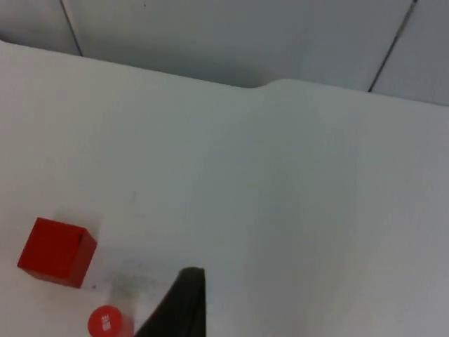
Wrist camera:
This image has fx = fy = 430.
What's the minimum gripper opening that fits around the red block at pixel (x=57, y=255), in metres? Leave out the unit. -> 0.065
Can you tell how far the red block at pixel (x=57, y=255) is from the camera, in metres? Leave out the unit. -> 0.398
